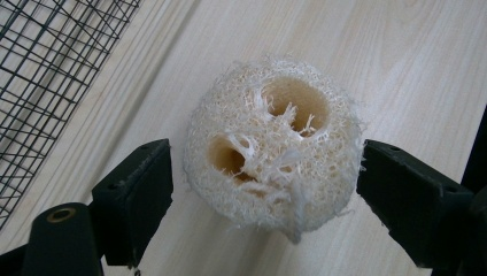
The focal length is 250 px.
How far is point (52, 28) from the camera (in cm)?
17.4
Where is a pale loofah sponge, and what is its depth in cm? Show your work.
Pixel: (272, 152)
Edge pixels: (192, 117), (357, 171)
Apparent size = sqrt((357 - 192)^2 + (171 - 117)^2) = 174 px
True size: about 5.8 cm
Distance = focal length * true size / apparent size = 250 * 5.8 / 174 = 8.3 cm
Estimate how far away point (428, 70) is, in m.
0.17
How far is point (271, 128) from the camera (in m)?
0.09
